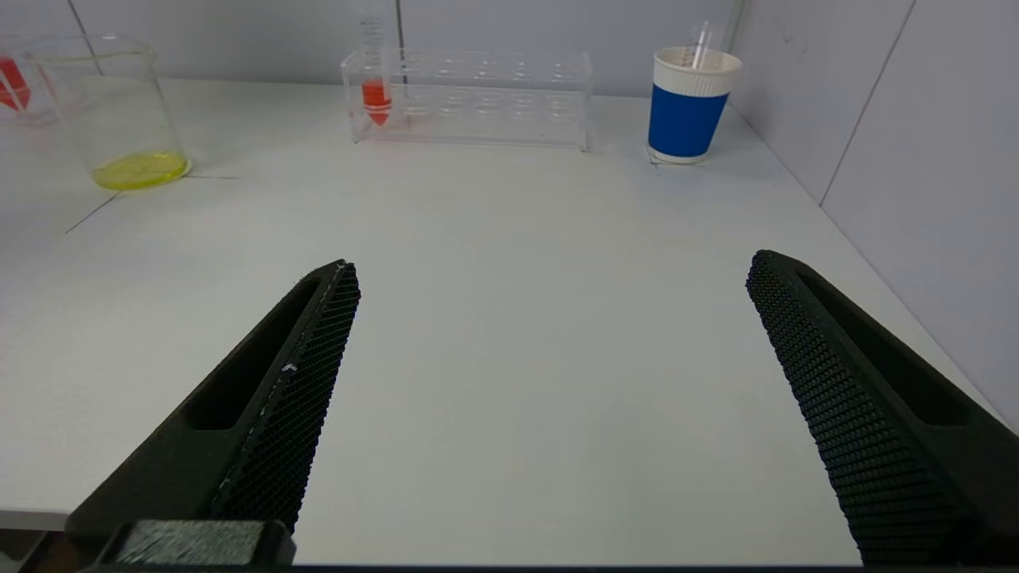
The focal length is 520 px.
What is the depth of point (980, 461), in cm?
6.8
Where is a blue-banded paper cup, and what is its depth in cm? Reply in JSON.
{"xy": [691, 90], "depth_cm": 45.2}
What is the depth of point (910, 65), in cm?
34.9
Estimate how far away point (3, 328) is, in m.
0.299
